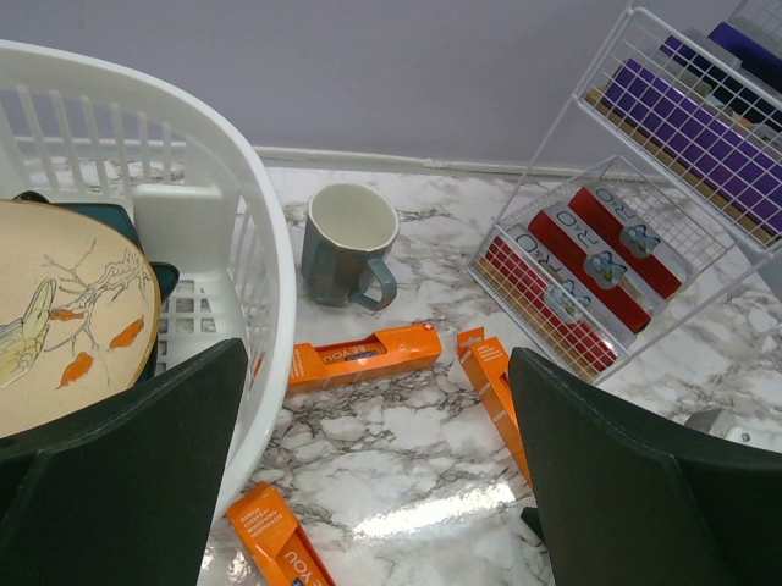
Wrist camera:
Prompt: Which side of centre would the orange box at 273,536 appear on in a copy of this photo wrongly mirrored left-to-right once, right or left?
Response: right

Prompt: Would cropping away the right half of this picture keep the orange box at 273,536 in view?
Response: yes

